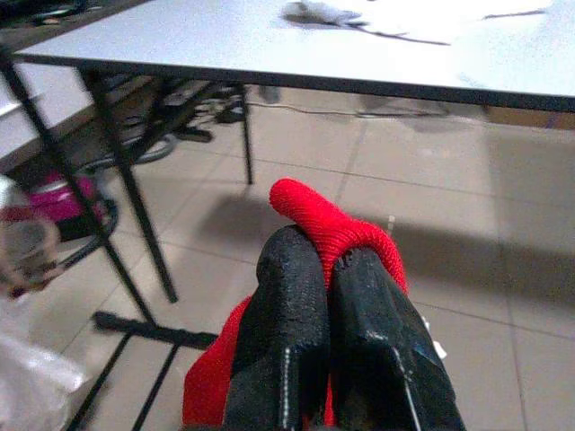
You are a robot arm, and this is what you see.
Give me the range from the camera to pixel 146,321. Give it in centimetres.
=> approx. 87.4 cm
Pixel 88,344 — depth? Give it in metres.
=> approx. 0.870 m
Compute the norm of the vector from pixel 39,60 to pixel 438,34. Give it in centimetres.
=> approx. 57.9 cm
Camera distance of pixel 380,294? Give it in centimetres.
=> approx. 6.4 cm
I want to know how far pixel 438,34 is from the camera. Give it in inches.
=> approx. 20.5 in
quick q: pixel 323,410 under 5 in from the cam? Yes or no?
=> yes
